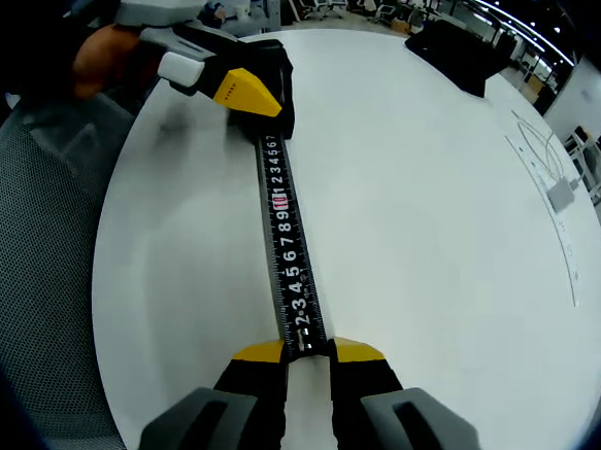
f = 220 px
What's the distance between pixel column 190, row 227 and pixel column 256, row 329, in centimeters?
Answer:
9.3
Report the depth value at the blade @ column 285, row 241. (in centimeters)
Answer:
13.5
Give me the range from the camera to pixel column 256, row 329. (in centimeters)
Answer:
12.6
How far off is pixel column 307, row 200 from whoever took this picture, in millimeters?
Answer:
165
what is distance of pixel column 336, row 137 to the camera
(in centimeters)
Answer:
19.4
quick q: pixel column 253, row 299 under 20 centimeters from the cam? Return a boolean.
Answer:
true
